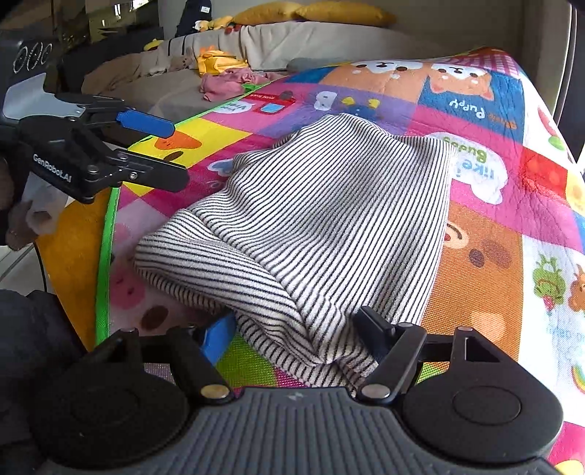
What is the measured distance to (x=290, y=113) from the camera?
43.0 centimetres

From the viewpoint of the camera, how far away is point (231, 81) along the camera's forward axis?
822 mm

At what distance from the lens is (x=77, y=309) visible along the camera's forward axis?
0.560 ft

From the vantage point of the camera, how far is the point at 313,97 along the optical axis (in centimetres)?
44.5

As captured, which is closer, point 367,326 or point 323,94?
point 367,326

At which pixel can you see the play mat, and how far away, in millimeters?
[486,227], 240 millimeters

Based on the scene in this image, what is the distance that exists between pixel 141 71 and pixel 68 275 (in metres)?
2.156

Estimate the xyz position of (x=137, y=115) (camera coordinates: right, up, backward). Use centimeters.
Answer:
(-14.5, 12.2, -20.0)

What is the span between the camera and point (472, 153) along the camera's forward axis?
327mm

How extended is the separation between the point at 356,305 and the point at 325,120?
0.236 m

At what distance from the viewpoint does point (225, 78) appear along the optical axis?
876mm

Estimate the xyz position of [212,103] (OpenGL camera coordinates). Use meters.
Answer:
(-0.283, 0.495, -0.816)

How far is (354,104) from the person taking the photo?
16.26 inches

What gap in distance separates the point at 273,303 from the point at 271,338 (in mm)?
22

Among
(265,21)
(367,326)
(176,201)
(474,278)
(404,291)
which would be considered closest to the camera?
(367,326)

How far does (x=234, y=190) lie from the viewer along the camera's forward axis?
21.5 cm

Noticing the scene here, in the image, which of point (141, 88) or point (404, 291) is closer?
point (404, 291)

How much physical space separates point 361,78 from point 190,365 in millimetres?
523
